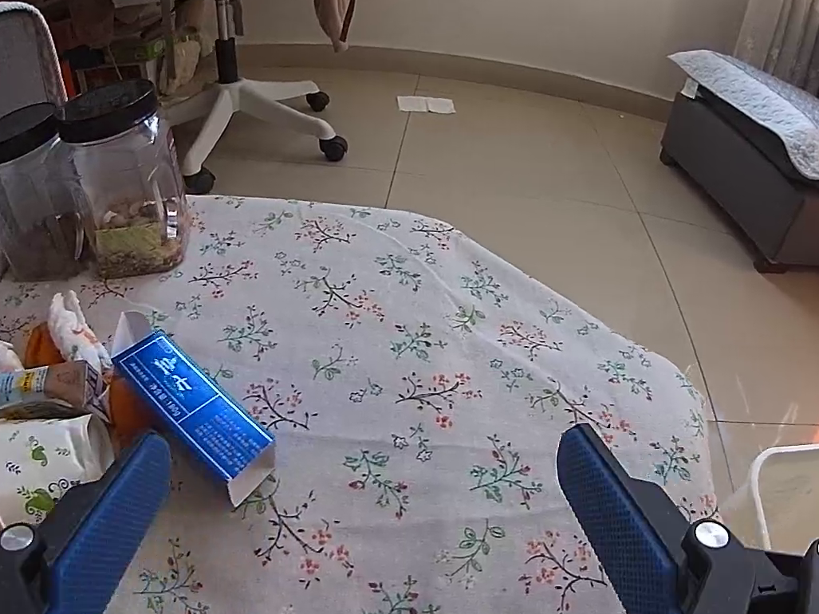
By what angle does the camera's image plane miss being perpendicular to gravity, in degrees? 46
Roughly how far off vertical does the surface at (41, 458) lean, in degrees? 77
